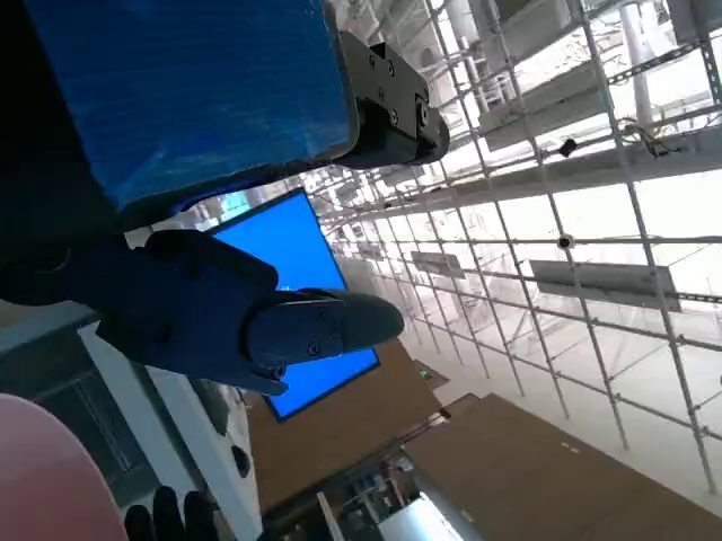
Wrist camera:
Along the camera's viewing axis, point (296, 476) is 3.15 m out.
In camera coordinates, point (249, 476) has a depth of 1.22 m.
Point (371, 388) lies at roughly 3.32 m from the camera.
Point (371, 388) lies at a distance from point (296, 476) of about 0.82 m.
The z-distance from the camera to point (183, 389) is 0.97 m.
